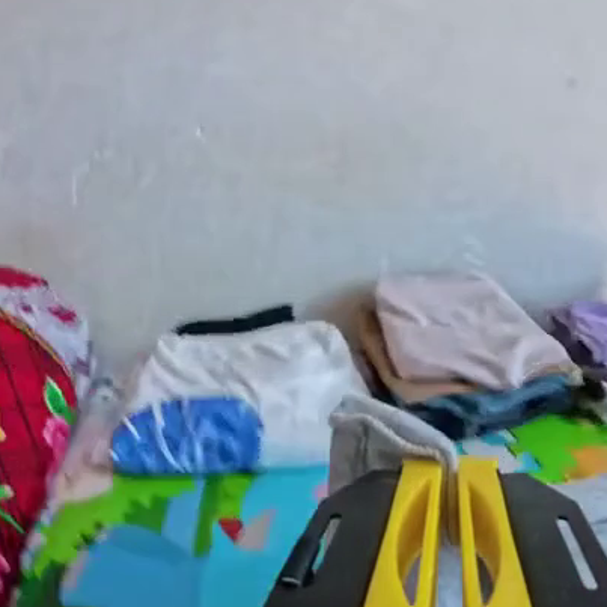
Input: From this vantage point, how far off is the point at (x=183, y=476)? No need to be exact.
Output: ~24 inches
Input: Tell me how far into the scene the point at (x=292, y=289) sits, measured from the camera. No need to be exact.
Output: ~40 inches
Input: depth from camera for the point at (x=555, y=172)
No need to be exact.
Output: ~39 inches
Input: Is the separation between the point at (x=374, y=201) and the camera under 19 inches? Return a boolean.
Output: false
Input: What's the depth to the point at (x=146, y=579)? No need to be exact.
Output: ~16 inches
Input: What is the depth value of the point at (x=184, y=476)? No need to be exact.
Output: ~24 inches
